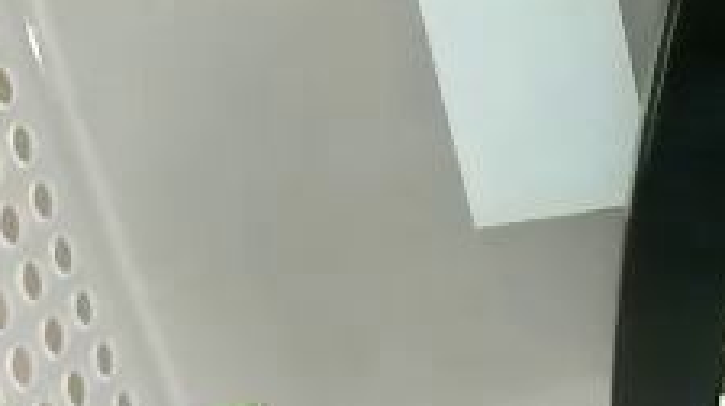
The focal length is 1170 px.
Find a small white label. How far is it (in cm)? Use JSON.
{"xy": [523, 27], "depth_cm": 20.8}
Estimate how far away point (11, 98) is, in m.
0.213
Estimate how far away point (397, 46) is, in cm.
21.3
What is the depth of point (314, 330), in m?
0.233
